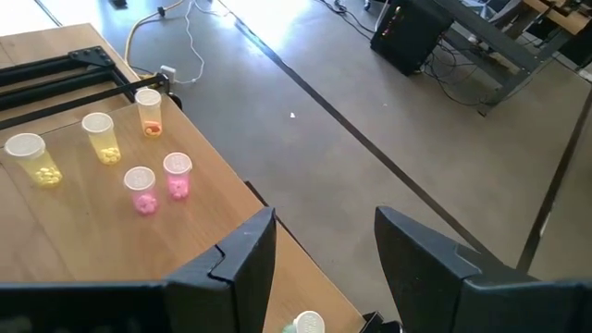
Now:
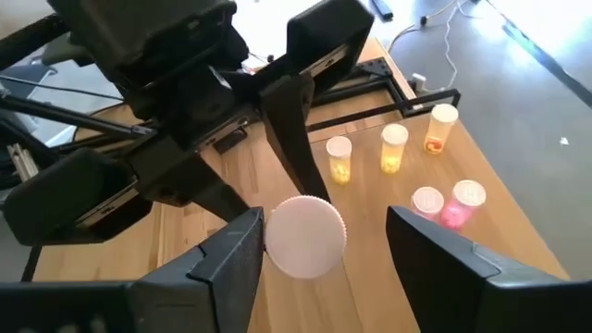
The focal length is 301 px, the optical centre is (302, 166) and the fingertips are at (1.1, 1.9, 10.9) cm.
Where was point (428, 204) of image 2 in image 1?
[140, 182]
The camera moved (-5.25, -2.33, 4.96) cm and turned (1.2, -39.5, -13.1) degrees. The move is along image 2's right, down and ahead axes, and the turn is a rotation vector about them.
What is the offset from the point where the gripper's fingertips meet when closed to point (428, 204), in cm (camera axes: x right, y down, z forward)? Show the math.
Match in image 1: (140, 182)
Lens distortion: small
With the camera's turn undone = (140, 182) rotated by (-1.2, 39.5, 13.1) degrees = (360, 176)
Parallax in x = 360 - 428 = -68 px
Pixels from centre = 360 - 302 = 58 px
Depth = (focal length * move right - pixels from centre * move ahead) / parallax = (301 * (-5.25) - 58 * 4.96) / (-68) = (-1580.25 - 287.68) / (-68) = -1867.93 / (-68) = 27.5 cm
Right of the camera = (x - centre x) * depth / focal length = (428 - 302) * 27.5 / 301 = 11.5 cm
Down from the camera = (y - centre y) * depth / focal length = (204 - 166) * 27.5 / 301 = 3.5 cm
From the fingertips = (right, down, depth) - fingertips = (11.5, 3.5, 27.5) - (1.1, 1.9, 10.9) = (10.4, 1.6, 16.6) cm
Would the fingertips close on that exact spot? no
